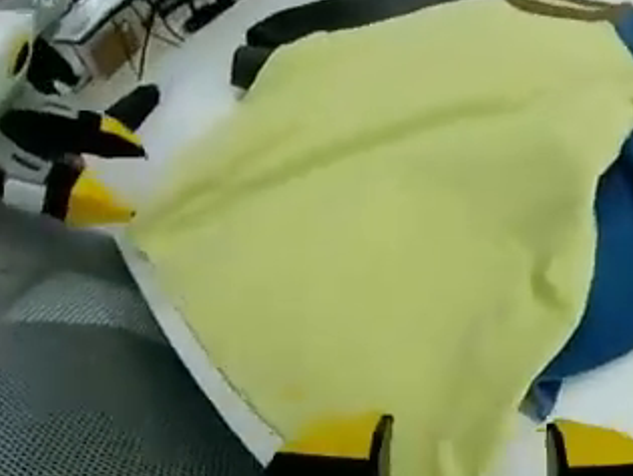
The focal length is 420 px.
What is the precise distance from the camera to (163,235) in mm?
322

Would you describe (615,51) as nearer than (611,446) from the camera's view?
No

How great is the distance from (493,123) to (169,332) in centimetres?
25.4

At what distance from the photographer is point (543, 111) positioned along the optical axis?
23.4 centimetres

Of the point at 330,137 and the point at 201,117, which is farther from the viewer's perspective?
the point at 201,117

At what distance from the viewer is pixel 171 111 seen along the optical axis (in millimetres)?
456

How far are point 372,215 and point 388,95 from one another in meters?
0.111

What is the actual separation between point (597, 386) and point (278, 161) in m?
0.253

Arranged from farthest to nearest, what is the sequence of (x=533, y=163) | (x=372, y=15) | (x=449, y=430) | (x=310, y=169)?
(x=372, y=15) > (x=310, y=169) > (x=533, y=163) > (x=449, y=430)

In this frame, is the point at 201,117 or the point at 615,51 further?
the point at 201,117

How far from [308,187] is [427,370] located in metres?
0.147

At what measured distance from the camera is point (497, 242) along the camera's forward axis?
0.203 m

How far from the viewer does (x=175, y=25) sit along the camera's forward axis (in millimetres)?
3365

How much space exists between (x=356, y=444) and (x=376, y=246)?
151 mm

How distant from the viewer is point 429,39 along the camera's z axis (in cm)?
32.9

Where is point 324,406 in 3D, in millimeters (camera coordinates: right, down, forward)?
(0, 82, 198)

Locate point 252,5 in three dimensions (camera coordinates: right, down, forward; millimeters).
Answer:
(-121, -342, 574)

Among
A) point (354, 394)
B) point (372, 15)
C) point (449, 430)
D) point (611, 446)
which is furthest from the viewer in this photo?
point (372, 15)

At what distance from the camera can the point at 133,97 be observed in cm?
48.4

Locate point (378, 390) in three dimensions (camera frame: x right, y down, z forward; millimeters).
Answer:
(26, 72, 190)

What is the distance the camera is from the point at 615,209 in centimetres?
17.8

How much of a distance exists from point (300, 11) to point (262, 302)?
0.329 meters

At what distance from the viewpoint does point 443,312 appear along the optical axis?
197mm
